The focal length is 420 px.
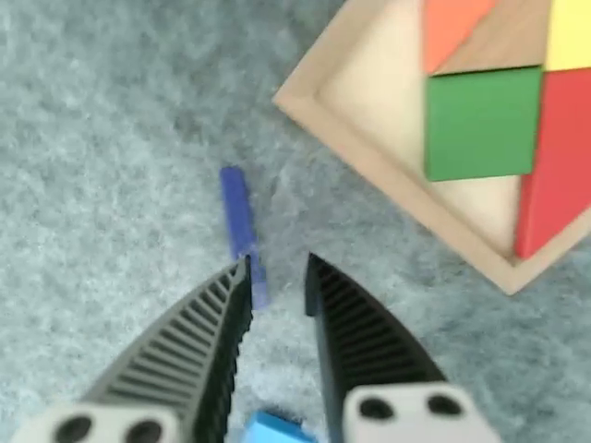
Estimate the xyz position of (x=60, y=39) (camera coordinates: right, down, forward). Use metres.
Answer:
(-0.073, -0.058, 0.137)

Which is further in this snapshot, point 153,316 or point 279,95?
point 153,316

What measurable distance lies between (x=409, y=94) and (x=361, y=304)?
0.246ft

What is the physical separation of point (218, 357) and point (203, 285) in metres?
0.02

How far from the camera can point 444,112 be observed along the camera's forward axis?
0.445ft

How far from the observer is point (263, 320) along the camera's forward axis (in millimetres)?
185

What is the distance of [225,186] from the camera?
0.499 feet

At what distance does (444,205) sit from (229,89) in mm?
87

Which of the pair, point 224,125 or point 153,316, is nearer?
point 224,125

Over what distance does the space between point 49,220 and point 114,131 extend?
50 mm

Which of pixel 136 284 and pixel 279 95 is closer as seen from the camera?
pixel 279 95

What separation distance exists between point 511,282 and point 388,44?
103mm

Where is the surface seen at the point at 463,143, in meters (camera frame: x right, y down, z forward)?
(0.059, -0.024, 0.140)

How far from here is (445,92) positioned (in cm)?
13.3

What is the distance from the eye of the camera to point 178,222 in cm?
16.5

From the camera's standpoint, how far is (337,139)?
0.471 feet

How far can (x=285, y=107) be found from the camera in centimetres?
13.8

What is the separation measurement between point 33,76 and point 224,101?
0.07m

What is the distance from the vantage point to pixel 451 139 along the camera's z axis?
14.0 cm

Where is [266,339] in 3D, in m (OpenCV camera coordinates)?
(-0.009, 0.055, 0.190)

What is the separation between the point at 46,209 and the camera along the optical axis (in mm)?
165
